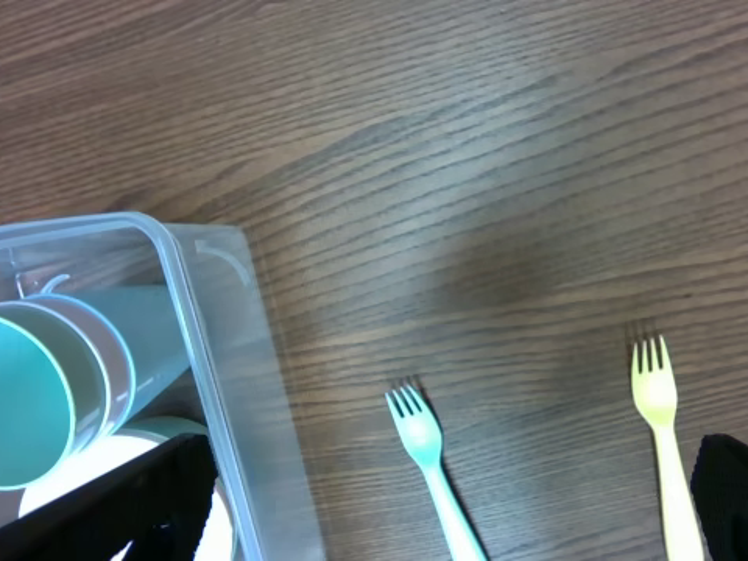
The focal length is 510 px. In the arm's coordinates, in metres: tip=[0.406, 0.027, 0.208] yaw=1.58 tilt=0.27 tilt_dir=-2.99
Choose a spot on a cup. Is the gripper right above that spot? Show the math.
Cup: at (16, 413)
Where the gripper would land: (462, 281)
Error right in the image ≈ -0.187 m
Error up in the image ≈ -0.040 m
Image right, in the arm's axes = (cos(yaw), sin(yaw)) = (cos(1.58), sin(1.58)) = (-0.009, 1.000)
Image up, in the arm's axes = (-sin(yaw), cos(yaw)) = (-1.000, -0.009)
Move = error right * image right + error up * image up = -0.187 * (-0.009, 1.000) + (-0.040) * (-1.000, -0.009) = (0.042, -0.187) m
New position = tip + move = (0.406, 0.027) + (0.042, -0.187) = (0.448, -0.160) m
Distance to move = sqrt(0.042^2 + (-0.187)^2) = 0.192 m
Lined up (within 0.02 m)? 0.192 >= 0.02, so no
